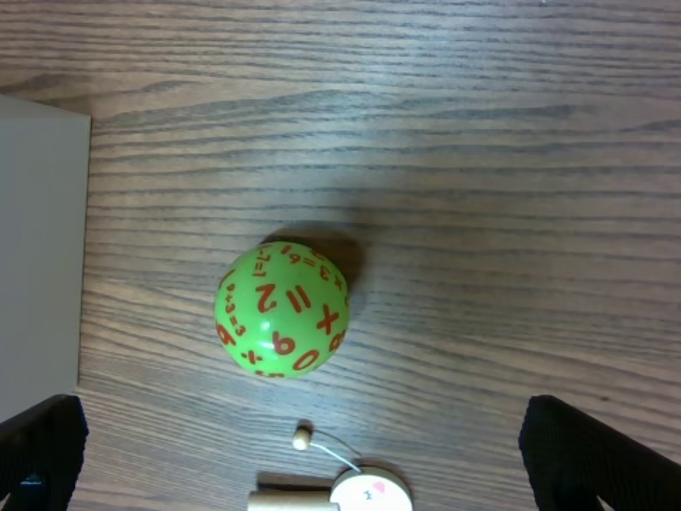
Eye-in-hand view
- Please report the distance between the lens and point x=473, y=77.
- 21.5cm
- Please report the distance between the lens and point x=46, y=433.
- 7.7cm
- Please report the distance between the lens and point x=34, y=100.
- 24.5cm
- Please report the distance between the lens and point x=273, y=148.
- 23.6cm
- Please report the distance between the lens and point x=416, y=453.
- 27.9cm
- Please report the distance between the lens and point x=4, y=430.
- 7.0cm
